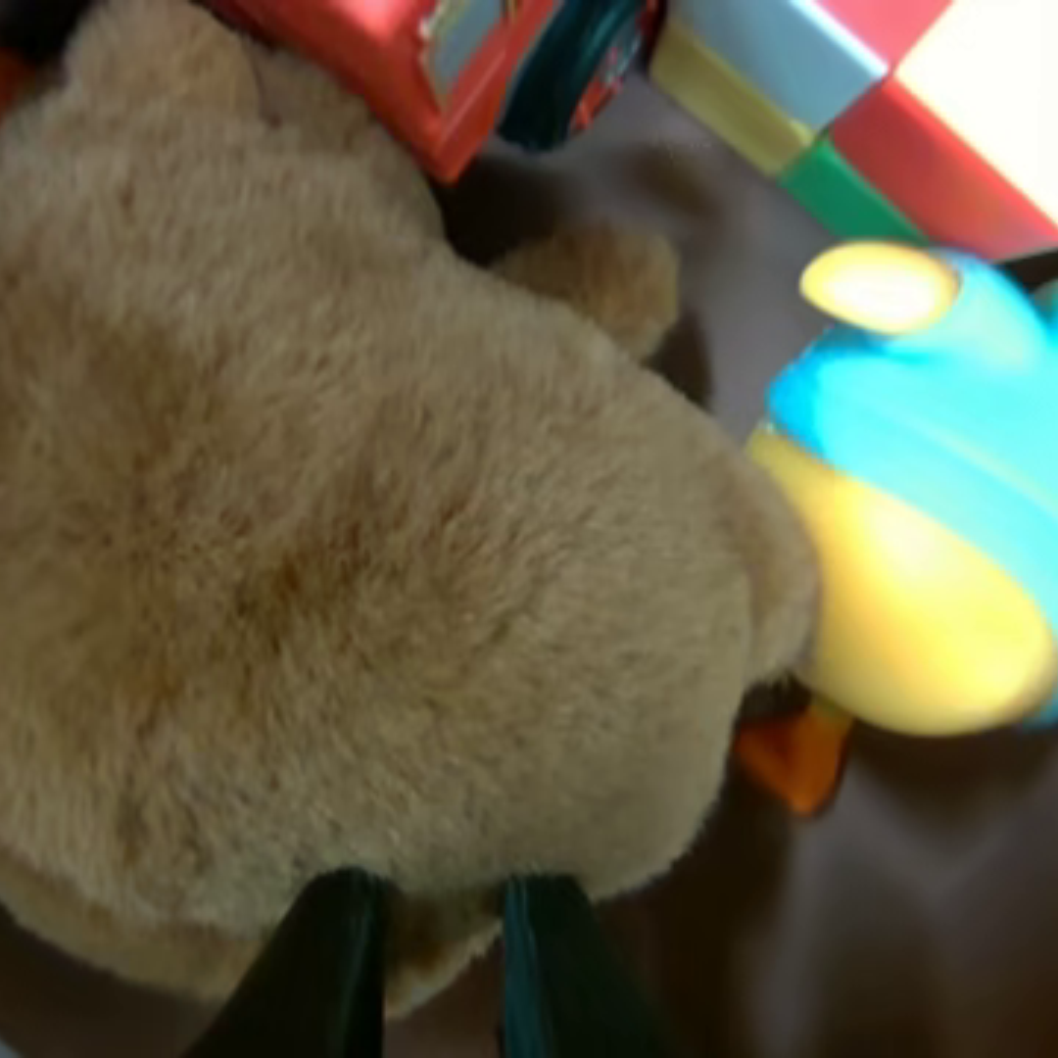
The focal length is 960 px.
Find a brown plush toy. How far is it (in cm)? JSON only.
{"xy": [324, 574], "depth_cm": 8.1}
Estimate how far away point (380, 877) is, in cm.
8.2
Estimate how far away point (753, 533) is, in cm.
10.1
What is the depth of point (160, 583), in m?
0.081
